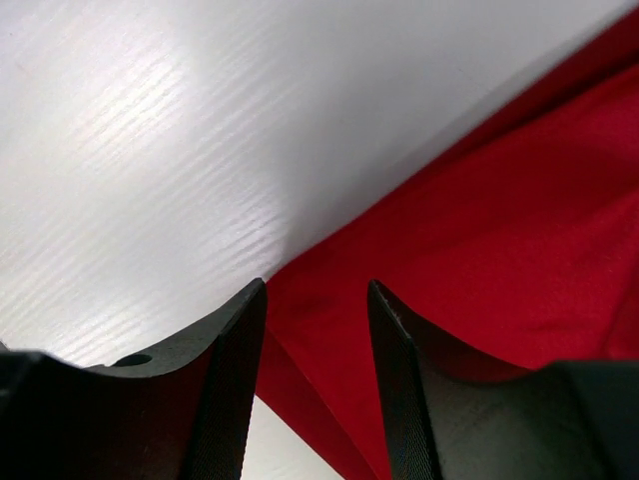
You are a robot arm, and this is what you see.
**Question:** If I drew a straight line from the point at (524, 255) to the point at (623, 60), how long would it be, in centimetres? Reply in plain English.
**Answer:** Looks like 7.7 cm.

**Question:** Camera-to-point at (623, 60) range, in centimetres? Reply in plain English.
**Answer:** It's about 13.8 cm away.

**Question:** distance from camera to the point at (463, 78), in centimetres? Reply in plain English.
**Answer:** It's roughly 14.4 cm from the lens.

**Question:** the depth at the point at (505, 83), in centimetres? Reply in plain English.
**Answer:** Maybe 14.4 cm.

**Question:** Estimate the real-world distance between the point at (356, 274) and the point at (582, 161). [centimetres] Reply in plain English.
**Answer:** Straight line: 9.7 cm.

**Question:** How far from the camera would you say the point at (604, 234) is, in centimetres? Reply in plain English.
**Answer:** Close to 15.5 cm.

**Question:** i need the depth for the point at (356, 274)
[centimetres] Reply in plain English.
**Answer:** The point at (356, 274) sits about 16.6 cm away.

